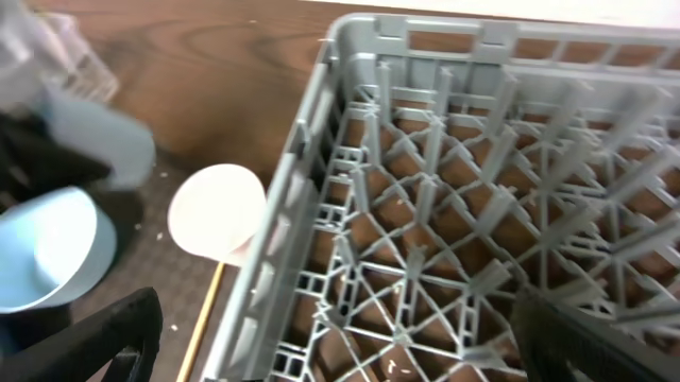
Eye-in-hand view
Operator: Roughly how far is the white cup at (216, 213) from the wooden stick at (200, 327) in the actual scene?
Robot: Around 11.6 centimeters.
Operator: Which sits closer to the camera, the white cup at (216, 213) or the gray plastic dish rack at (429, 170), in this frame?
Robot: The white cup.
